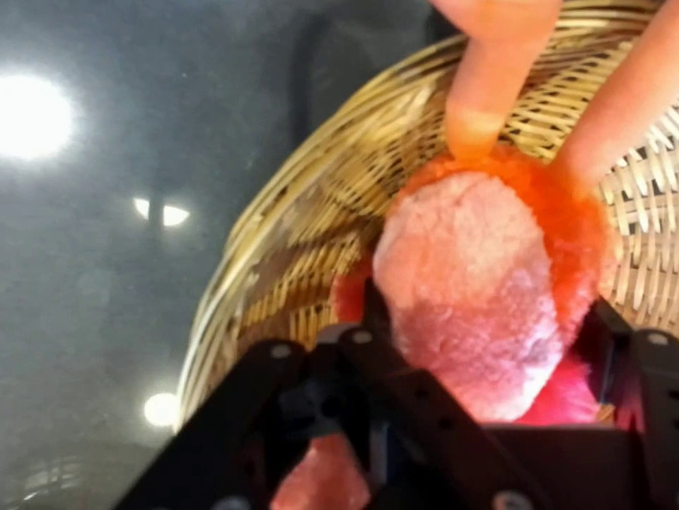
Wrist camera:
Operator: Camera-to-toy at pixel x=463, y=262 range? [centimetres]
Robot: That's 13.1cm.
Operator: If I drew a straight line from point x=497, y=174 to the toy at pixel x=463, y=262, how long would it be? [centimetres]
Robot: ~2.6cm
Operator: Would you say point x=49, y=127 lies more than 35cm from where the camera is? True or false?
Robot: false
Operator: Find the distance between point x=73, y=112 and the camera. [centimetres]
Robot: Somewhere near 18.0cm.
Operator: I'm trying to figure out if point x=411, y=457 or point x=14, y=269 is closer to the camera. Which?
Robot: Point x=411, y=457 is nearer the lens.
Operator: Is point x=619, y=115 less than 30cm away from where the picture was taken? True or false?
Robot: true
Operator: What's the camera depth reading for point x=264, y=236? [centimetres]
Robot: I'd say 14.2cm.
